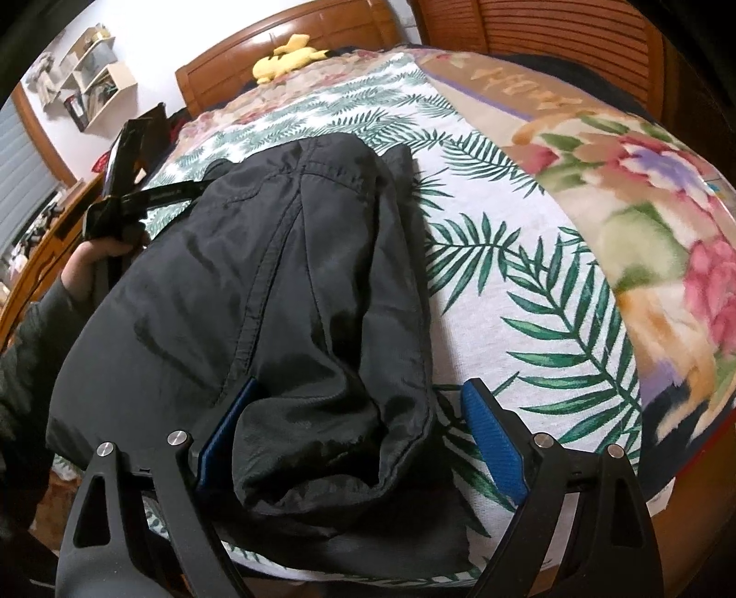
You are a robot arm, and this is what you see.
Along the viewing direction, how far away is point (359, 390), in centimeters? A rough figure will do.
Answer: The camera is separated from point (359, 390) by 10 centimeters.
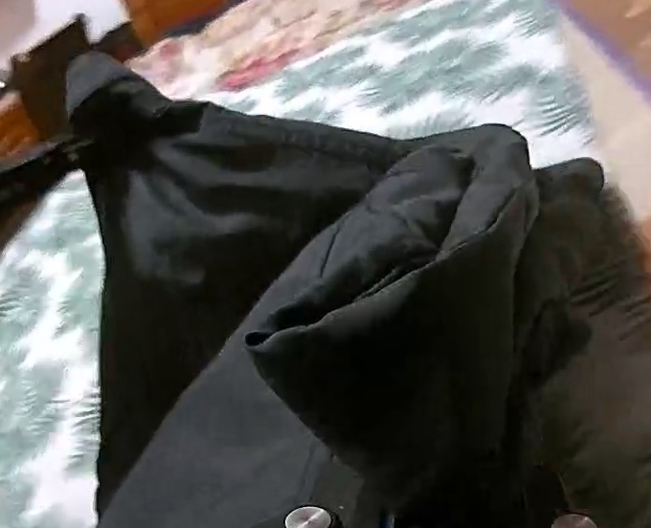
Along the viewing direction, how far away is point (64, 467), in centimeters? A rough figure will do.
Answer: The camera is separated from point (64, 467) by 43 centimeters.
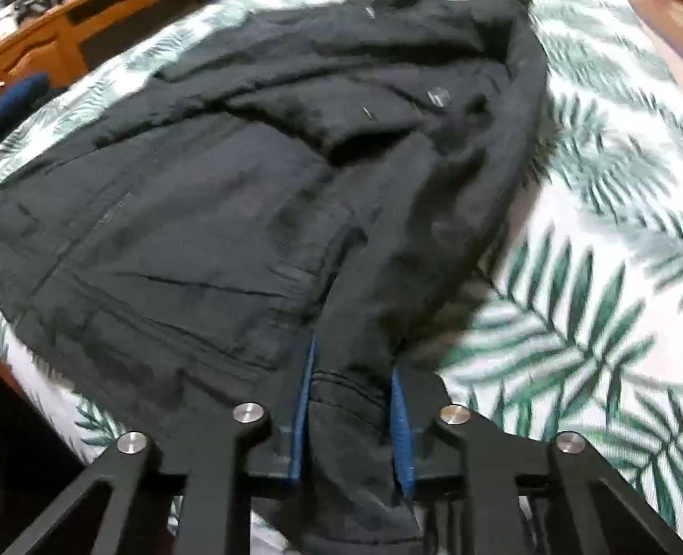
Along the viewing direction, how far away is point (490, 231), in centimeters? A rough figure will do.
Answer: The camera is separated from point (490, 231) by 14 centimeters.
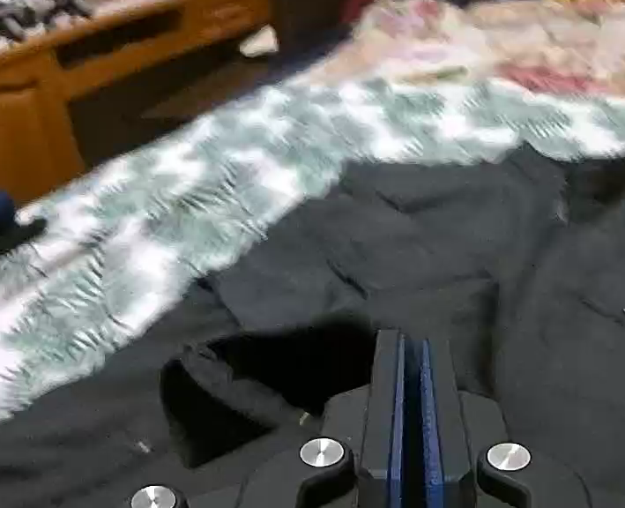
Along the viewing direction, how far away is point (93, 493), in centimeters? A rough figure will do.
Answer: The camera is separated from point (93, 493) by 28 centimeters.
